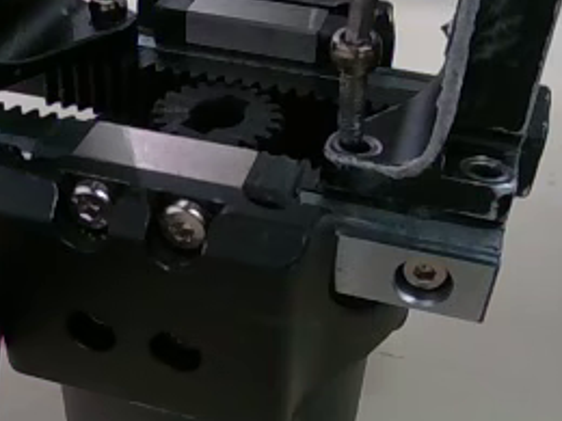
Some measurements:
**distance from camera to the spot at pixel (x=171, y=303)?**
Approx. 8.5 cm

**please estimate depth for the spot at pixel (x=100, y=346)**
Approx. 9.3 cm

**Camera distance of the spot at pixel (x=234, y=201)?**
Approx. 8.2 cm

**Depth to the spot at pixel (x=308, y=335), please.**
Approx. 8.9 cm

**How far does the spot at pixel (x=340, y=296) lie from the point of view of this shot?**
Approx. 9.4 cm

